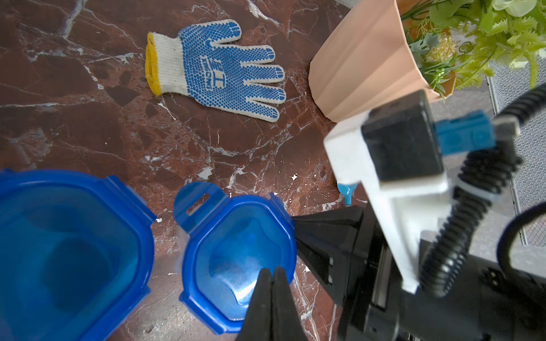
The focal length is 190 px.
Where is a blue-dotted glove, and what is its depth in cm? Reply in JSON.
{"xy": [209, 70], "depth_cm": 27.7}
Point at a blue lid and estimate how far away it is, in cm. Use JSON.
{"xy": [239, 230], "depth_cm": 13.6}
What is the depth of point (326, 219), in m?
0.157
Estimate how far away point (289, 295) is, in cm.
7.5
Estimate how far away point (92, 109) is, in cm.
21.5
